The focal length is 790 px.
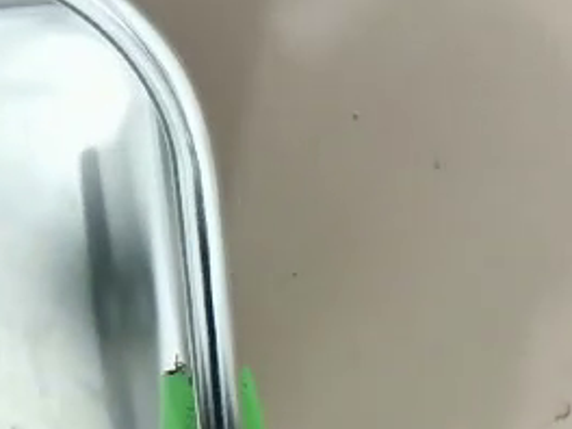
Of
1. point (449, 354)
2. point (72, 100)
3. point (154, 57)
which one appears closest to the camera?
point (154, 57)

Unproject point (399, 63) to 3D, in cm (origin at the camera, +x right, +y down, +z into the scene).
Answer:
(2.1, -2.8, 14.2)

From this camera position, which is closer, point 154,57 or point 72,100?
point 154,57

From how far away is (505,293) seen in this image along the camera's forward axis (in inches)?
6.15

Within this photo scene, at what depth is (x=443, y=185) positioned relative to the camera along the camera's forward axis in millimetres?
149

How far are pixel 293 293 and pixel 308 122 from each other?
0.110 feet

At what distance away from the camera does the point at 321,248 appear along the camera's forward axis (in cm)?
15.0

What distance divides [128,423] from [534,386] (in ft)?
0.29

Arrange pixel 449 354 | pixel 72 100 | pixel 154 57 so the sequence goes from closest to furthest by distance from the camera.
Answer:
pixel 154 57
pixel 72 100
pixel 449 354

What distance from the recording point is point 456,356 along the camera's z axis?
159mm

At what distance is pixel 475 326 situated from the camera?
0.16m

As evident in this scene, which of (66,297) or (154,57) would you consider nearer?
(154,57)

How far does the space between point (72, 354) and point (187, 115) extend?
6.3cm

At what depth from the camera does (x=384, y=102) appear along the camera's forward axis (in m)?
0.14

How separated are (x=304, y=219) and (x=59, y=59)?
0.177ft

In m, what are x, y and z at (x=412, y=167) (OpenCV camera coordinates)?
(0.024, -0.009, 0.147)

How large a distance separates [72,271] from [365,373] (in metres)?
0.06

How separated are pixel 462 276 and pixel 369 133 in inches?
1.38

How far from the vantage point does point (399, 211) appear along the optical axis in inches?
5.89

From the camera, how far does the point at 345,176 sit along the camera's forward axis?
0.482 feet

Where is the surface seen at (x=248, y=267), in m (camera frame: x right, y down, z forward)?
(-0.007, 0.010, 0.150)

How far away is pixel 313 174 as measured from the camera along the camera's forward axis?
0.15 meters
